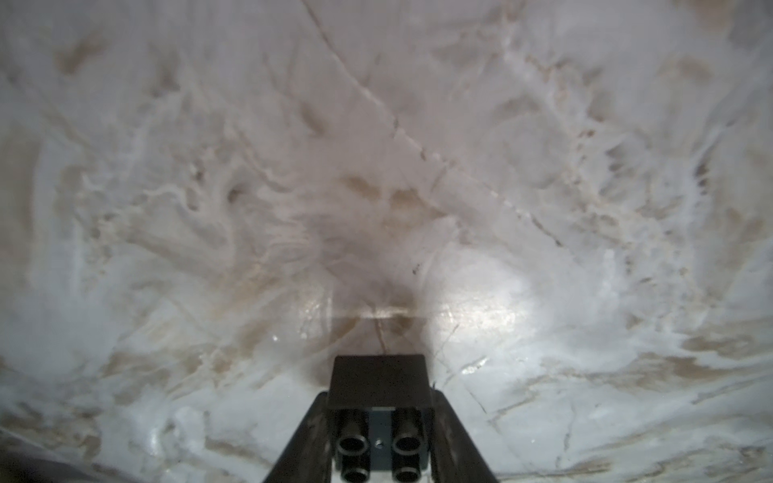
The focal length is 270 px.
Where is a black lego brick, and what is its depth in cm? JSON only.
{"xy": [379, 378], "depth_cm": 8.3}
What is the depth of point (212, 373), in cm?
10.1
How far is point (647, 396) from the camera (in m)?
0.105
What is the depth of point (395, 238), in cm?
7.9
